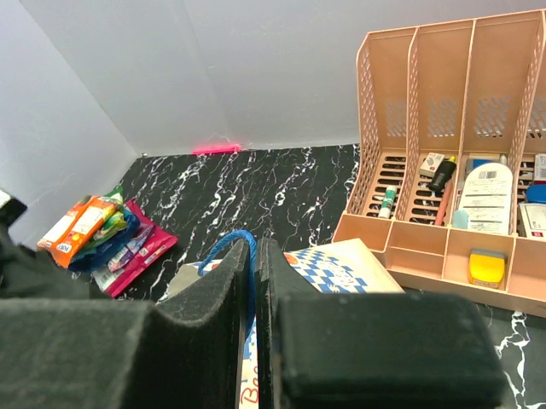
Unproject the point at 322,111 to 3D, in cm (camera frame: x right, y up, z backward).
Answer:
(11.8, 23.1, -80.0)

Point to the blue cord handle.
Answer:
(252, 245)

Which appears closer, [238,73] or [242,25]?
[242,25]

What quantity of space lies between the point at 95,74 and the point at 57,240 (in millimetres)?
512

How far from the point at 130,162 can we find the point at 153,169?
0.432 feet

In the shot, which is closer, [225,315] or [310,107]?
[225,315]

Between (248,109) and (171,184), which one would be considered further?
(171,184)

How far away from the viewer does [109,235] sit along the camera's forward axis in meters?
0.675

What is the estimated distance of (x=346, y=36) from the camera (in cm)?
66.3

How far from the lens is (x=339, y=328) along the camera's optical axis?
32 mm

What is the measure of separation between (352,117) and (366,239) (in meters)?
0.347

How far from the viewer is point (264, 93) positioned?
810mm

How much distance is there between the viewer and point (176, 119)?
3.142 ft

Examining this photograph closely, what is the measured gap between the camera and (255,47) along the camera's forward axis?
734 millimetres

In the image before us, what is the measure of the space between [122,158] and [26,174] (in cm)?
29.7

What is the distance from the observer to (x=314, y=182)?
764 mm

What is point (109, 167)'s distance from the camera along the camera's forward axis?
40.63 inches

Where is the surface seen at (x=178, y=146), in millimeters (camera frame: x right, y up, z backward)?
(-294, 188, -1039)
